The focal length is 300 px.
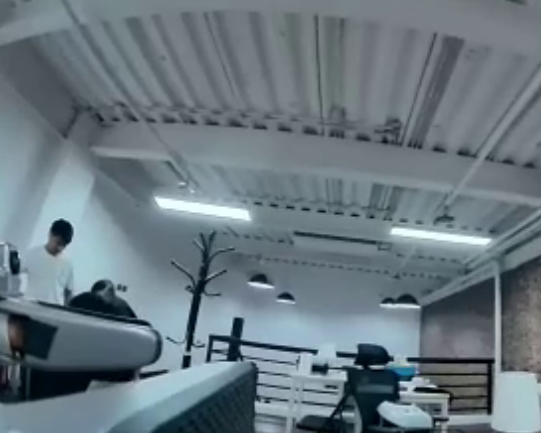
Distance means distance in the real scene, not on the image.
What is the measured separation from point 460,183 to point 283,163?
1.598 m

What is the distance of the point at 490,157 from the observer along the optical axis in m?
2.299

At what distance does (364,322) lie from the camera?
16.704 feet

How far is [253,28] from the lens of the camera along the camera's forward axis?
193.8 cm

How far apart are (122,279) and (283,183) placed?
2.690 metres

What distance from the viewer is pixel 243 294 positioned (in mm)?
5816

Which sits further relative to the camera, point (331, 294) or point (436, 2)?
point (331, 294)

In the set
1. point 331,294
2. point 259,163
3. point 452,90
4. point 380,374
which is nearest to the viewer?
point 452,90

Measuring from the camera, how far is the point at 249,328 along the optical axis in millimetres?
5606

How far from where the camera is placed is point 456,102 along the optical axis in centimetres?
188.7

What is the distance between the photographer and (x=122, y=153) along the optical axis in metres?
3.360

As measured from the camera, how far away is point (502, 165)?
7.404 ft

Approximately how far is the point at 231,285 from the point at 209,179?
2.357m

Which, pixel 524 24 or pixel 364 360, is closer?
pixel 524 24

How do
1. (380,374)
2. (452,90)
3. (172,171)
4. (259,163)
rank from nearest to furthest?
(452,90) → (380,374) → (259,163) → (172,171)

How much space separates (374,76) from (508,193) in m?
1.679

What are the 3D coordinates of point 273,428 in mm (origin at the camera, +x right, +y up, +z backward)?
(-137, -2467, -3226)

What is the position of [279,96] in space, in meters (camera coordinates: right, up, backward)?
(0.035, 0.987, -2.481)

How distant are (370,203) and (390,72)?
226.4 cm

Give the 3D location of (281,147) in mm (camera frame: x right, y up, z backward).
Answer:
(84, 630, -2828)

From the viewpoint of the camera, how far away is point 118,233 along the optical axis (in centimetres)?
446.5

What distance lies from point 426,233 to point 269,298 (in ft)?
11.450

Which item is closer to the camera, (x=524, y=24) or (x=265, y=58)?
(x=524, y=24)
